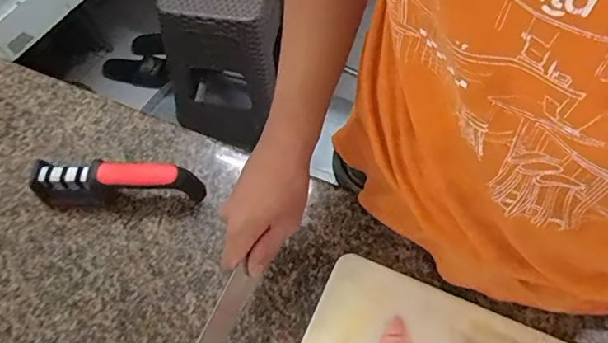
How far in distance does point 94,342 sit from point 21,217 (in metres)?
0.207

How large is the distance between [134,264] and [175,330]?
3.95 inches

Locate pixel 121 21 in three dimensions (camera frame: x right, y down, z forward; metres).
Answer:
(-0.686, -0.562, 1.768)

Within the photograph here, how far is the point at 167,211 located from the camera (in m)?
0.605

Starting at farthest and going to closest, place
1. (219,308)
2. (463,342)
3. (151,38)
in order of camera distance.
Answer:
(151,38) > (463,342) > (219,308)

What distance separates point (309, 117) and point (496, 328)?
12.08 inches

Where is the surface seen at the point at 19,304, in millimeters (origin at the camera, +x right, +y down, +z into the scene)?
(-340, 159, 561)

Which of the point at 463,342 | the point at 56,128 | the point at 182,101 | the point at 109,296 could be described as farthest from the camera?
the point at 182,101

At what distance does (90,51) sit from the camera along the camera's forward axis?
1.723 m

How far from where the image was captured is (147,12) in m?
1.849

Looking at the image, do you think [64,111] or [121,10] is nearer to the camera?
[64,111]

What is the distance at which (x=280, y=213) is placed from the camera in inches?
17.18

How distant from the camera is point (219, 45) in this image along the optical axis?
1250 millimetres

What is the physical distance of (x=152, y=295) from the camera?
55.5cm

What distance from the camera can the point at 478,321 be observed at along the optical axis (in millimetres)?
515

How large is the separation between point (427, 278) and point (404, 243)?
0.159ft

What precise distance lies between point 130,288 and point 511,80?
482 millimetres

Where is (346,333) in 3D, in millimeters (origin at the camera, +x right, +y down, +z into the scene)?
(46, 176, 511)

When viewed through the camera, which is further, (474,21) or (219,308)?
(219,308)

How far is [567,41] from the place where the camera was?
0.699 feet

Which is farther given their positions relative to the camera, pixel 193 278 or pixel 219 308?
pixel 193 278

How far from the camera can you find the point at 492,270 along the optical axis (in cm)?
42.2

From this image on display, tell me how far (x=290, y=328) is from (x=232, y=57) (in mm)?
931
